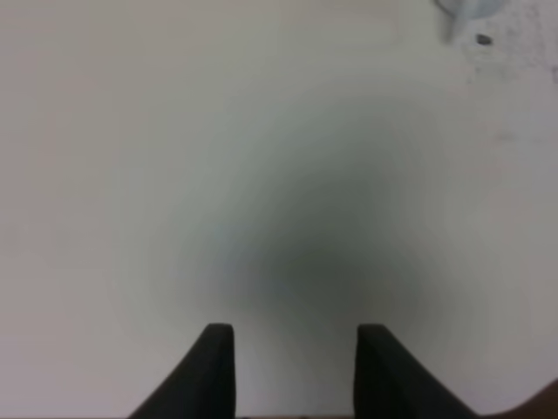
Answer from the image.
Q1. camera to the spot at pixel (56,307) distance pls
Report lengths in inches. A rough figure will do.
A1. 13 inches

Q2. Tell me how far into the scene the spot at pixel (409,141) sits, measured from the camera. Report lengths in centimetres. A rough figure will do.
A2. 35 centimetres

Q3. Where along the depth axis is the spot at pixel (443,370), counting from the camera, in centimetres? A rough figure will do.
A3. 30 centimetres

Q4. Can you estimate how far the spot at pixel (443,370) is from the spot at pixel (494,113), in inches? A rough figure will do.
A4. 7 inches

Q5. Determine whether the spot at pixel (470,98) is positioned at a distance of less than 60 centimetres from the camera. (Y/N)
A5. Y

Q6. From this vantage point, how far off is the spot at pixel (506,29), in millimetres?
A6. 373 millimetres

